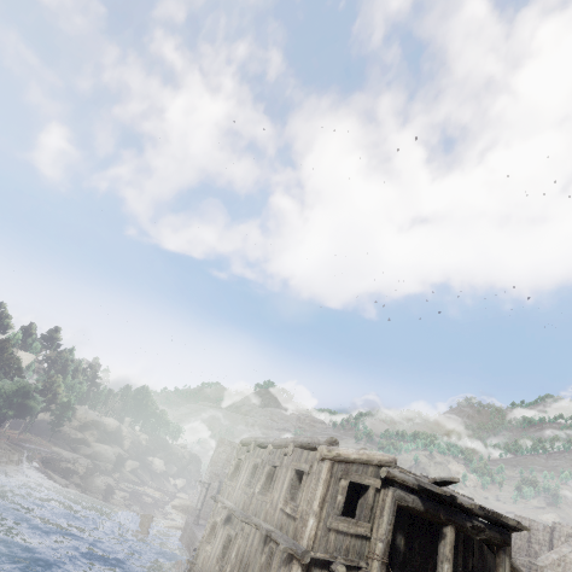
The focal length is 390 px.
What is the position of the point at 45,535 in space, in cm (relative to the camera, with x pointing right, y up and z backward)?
(-1951, -2034, -2830)

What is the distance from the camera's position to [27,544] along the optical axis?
82.1 ft

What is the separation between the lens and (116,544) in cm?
3180

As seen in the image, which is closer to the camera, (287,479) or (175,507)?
(287,479)

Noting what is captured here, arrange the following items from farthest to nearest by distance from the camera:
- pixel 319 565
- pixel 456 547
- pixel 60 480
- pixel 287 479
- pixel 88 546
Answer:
pixel 60 480 > pixel 88 546 > pixel 456 547 > pixel 287 479 > pixel 319 565

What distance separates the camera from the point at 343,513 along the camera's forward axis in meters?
11.8

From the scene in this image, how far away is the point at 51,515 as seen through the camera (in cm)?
3425

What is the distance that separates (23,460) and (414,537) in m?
60.1

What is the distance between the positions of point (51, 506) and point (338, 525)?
42.0 m

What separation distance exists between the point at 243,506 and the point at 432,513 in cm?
710

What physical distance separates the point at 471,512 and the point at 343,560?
4436 mm

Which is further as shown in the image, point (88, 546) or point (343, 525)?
point (88, 546)

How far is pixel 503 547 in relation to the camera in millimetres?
11500

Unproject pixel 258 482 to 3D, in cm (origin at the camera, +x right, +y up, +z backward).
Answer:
(-104, -750, -1378)

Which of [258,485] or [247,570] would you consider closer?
[247,570]

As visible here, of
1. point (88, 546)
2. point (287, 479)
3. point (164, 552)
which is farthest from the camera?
point (164, 552)

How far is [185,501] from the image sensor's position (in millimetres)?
56337

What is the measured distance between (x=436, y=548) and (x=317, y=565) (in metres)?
6.02

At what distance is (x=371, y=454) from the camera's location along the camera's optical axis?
11009 mm

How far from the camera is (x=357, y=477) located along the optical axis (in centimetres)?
1057

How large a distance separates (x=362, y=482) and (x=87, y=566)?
84.6ft

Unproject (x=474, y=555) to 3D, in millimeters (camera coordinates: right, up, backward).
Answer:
(6834, -9892, -13314)

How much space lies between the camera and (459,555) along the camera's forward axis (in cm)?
1298
